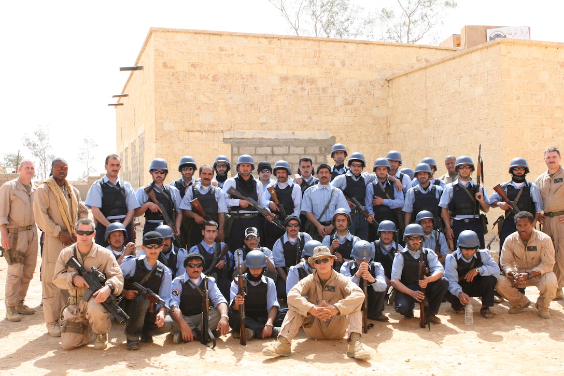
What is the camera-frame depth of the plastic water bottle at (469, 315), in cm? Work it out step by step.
Edges: (468, 302), (468, 325)
True size parallel to the image plane ≈ 25.6 cm
Apparent size = 325 - 302 = 23 px
Focal length ≈ 500 px
Distance from the camera = focal length * true size / apparent size = 500 * 25.6 / 23 = 556.5 cm
